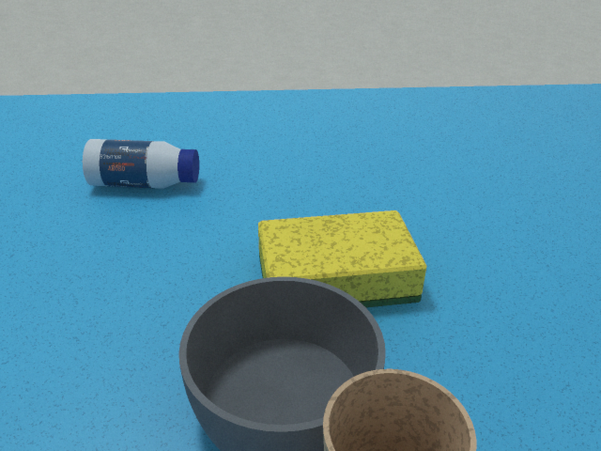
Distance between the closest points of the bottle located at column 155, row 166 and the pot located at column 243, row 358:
190 mm
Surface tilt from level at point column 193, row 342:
87°
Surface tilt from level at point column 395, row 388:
87°
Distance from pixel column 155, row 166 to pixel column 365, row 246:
208 mm
